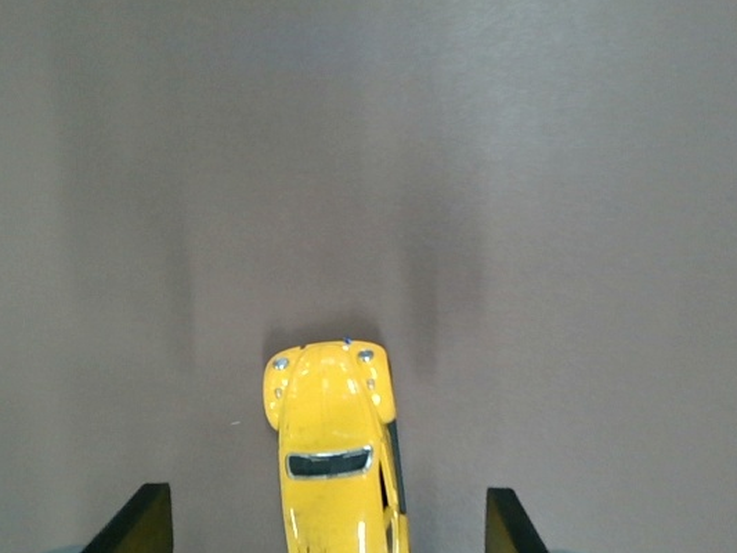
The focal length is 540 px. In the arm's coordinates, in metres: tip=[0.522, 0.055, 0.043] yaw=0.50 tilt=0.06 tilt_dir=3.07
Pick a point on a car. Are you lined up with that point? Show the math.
Car: pixel (329, 401)
Where the gripper would land: (337, 479)
Gap right in the image ≈ -0.003 m
Gap up in the image ≈ 0.024 m
Image right, in the arm's axes = (cos(yaw), sin(yaw)) = (cos(0.50), sin(0.50)) = (0.878, 0.479)
Image up, in the arm's axes = (-sin(yaw), cos(yaw)) = (-0.479, 0.878)
Move = gap right × image right + gap up × image up = -0.003 × (0.878, 0.479) + 0.024 × (-0.479, 0.878) = (-0.014, 0.020) m
Goal = tip + move = (0.522, 0.055) + (-0.014, 0.020) = (0.508, 0.075) m
Distance to move = √((-0.014)² + 0.020²) = 0.024 m
Lined up (within 0.02 m)? 0.024 ≥ 0.02, so no
